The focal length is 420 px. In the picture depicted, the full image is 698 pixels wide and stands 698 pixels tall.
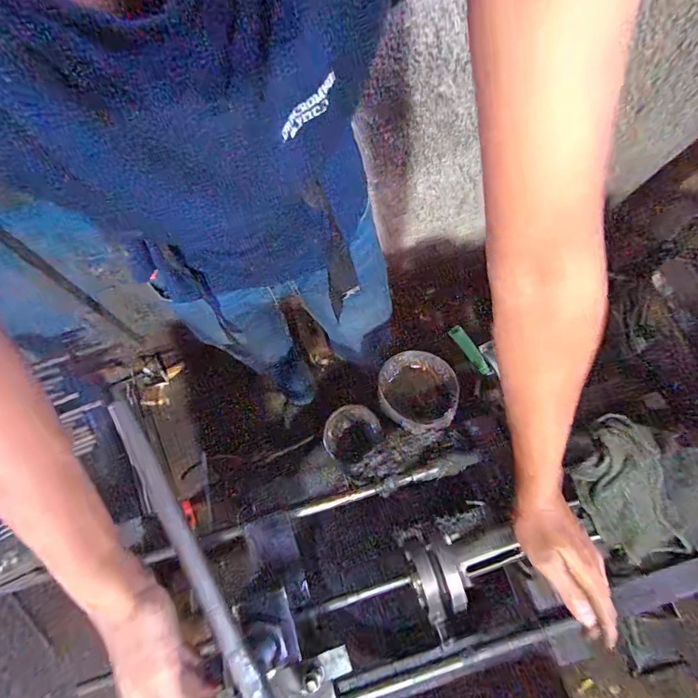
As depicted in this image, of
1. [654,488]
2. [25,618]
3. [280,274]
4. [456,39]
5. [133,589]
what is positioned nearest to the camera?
[133,589]

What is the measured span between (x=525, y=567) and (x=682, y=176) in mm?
1245

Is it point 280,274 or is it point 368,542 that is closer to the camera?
point 368,542

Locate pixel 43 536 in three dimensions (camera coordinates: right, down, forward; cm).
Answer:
(-20.7, 12.7, 28.6)

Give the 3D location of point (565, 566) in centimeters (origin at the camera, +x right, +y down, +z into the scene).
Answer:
(20.1, 20.2, 38.2)

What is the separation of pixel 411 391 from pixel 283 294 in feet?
0.780

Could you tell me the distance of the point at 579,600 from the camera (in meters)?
0.378

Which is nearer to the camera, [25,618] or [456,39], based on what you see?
[456,39]

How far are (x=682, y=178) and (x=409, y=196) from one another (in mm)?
801

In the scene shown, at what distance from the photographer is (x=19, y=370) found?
0.325m

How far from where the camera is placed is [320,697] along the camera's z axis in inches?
17.46

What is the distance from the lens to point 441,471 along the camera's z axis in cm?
54.0

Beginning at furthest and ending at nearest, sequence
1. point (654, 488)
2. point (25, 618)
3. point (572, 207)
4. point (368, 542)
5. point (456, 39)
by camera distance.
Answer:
point (25, 618), point (456, 39), point (368, 542), point (654, 488), point (572, 207)

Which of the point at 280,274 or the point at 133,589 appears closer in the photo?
the point at 133,589

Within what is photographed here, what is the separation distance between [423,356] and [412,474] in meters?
0.190

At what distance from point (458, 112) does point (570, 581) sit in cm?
85.4

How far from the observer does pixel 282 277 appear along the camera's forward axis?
583 millimetres

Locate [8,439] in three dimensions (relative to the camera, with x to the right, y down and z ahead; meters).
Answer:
(-0.242, 0.064, 0.300)

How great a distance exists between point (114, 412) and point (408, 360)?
0.409 metres

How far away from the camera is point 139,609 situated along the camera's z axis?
0.291 m

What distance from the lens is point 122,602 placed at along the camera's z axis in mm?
289

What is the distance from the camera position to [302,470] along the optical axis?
0.585m

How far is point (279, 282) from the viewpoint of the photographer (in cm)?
58.8
